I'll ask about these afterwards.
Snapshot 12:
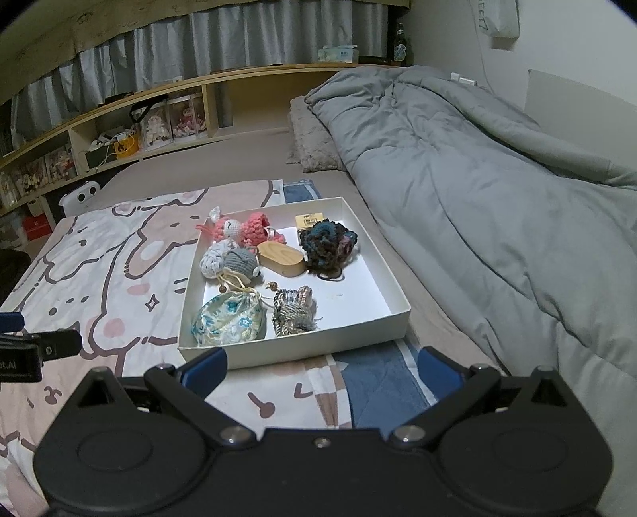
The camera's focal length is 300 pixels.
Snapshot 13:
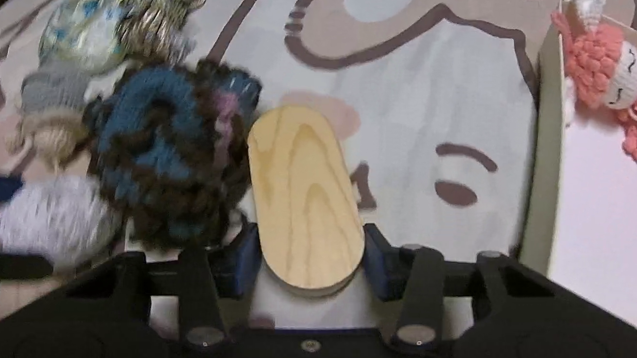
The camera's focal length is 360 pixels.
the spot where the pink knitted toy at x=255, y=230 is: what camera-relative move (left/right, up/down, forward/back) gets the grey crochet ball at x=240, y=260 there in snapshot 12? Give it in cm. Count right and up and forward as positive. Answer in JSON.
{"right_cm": 0.4, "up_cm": 5.4, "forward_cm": 7.4}
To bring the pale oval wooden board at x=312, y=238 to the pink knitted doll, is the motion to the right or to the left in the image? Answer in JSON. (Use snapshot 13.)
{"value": "right"}
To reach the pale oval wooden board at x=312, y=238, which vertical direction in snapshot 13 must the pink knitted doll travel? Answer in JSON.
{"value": "down"}
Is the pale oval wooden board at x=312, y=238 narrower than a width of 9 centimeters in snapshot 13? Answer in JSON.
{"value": true}
